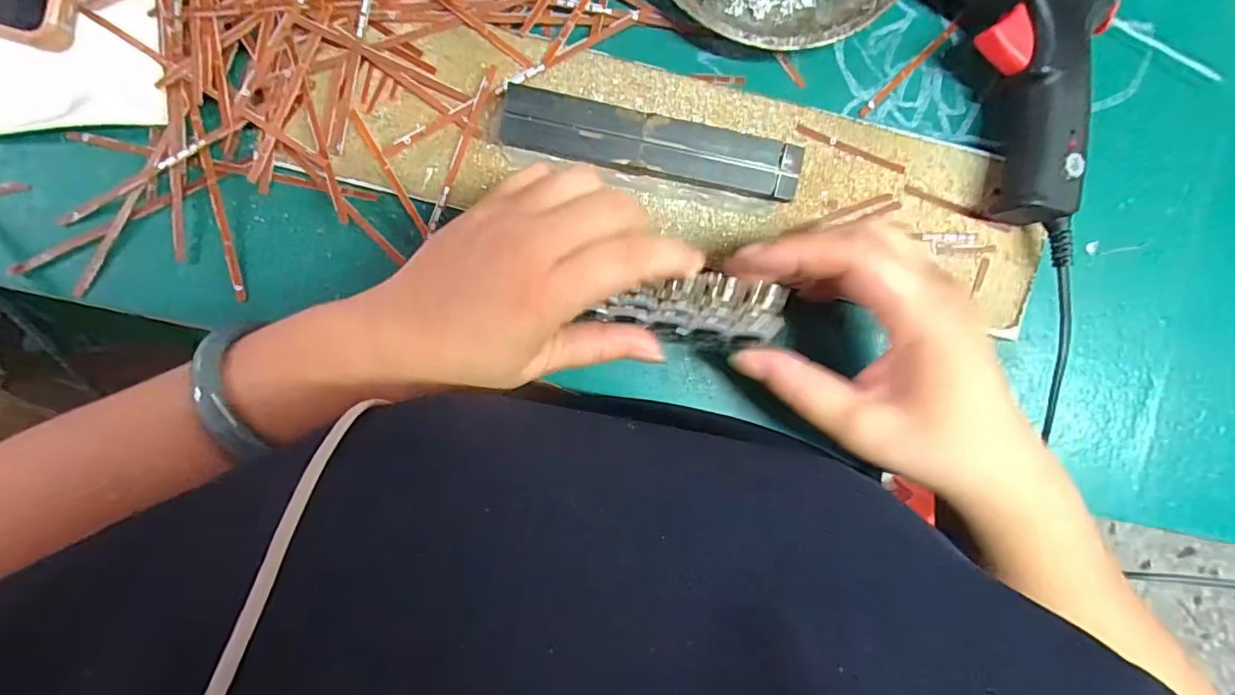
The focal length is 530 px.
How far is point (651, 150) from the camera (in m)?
0.244
